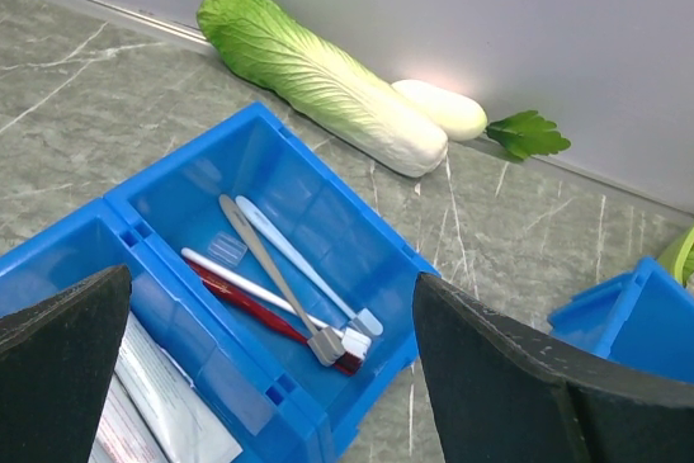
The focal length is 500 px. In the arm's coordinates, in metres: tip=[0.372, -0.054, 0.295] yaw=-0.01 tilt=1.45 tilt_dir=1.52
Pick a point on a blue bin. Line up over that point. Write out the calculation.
Blue bin: at (250, 156)
Spot straight below the gripper: (171, 426)
Offset right in the picture ≈ 0.032 m
Offset up in the picture ≈ 0.216 m
Picture right, in the arm's axes = (cos(yaw), sin(yaw)) = (cos(-0.01), sin(-0.01)) = (1.000, -0.010)
Picture up, in the arm's axes = (-sin(yaw), cos(yaw)) = (0.010, 1.000)
Move = offset right × picture right + offset up × picture up = 0.032 × (1.000, -0.010) + 0.216 × (0.010, 1.000) = (0.034, 0.216) m
New position = tip + move = (0.372, -0.054) + (0.034, 0.216) = (0.406, 0.162) m
Length of the move = √(0.034² + 0.216²) = 0.219 m
Already lined up (within 0.02 m)? 0.219 ≥ 0.02, so no
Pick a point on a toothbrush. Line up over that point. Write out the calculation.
Toothbrush: at (363, 320)
Spot straight below the gripper: (171, 426)
Offset right in the picture ≈ 0.153 m
Offset up in the picture ≈ 0.099 m
Picture right, in the arm's axes = (cos(yaw), sin(yaw)) = (cos(-0.01), sin(-0.01)) = (1.000, -0.010)
Picture up, in the arm's axes = (-sin(yaw), cos(yaw)) = (0.010, 1.000)
Move = offset right × picture right + offset up × picture up = 0.153 × (1.000, -0.010) + 0.099 × (0.010, 1.000) = (0.154, 0.097) m
New position = tip + move = (0.372, -0.054) + (0.154, 0.097) = (0.526, 0.043) m
Length of the move = √(0.154² + 0.097²) = 0.182 m
Already lined up (within 0.02 m)? 0.182 ≥ 0.02, so no
